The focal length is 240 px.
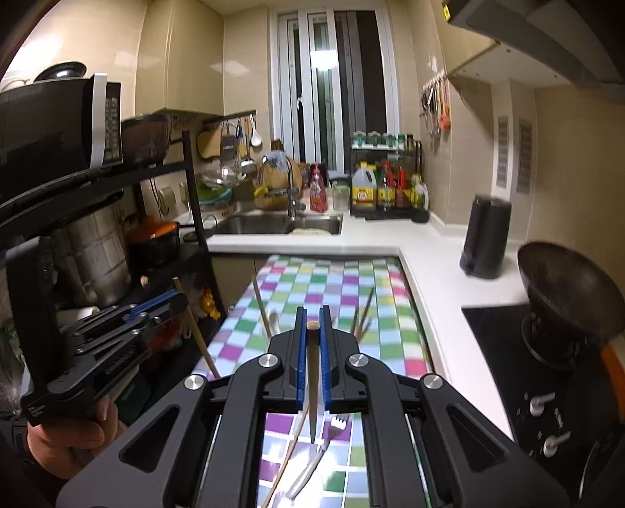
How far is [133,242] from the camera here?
677mm

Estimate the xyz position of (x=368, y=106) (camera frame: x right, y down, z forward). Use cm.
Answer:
(34.2, -90.6, 121.8)

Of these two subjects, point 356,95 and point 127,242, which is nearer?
point 127,242

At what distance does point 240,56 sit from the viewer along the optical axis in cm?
108.4

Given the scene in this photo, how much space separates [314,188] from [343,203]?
7.64 inches

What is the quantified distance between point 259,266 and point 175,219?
2.131ft

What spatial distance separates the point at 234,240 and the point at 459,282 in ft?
2.868

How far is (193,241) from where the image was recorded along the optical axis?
101.9 centimetres

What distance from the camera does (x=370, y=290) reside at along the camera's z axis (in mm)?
688

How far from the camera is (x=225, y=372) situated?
436mm

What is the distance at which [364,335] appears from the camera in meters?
0.530

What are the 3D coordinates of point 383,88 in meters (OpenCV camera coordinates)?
(0.428, -1.015, 1.139)

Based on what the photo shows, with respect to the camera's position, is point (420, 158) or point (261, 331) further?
point (420, 158)

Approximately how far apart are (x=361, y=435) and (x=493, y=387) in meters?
0.249

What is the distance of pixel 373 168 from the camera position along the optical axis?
1.189m

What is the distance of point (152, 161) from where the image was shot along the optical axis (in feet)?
2.138

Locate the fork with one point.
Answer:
(312, 465)

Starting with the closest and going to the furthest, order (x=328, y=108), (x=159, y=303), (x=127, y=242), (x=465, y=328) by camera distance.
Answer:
(x=159, y=303), (x=465, y=328), (x=127, y=242), (x=328, y=108)
